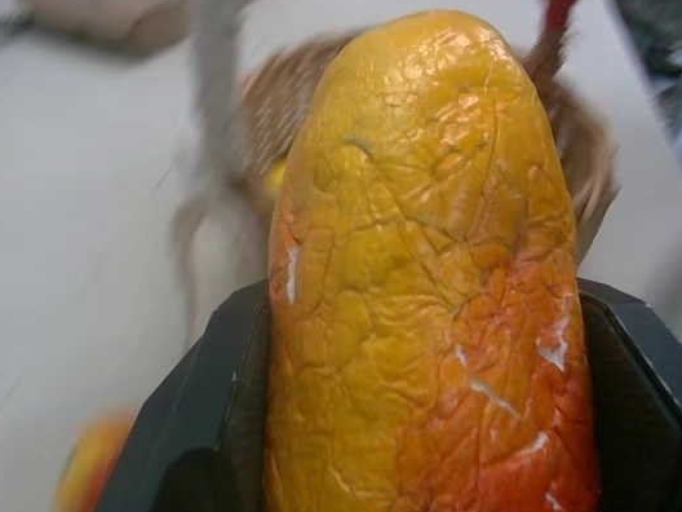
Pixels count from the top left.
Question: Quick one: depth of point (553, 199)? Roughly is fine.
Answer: The depth is 76 millimeters.

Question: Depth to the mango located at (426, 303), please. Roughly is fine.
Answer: Somewhere near 66 millimeters.

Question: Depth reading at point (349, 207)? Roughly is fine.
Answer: Looks like 71 millimeters.

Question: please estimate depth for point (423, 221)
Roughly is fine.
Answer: Looks like 68 millimeters.

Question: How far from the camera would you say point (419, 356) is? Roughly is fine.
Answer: 63 millimeters or so.

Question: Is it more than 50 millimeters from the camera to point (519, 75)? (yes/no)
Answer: Yes.

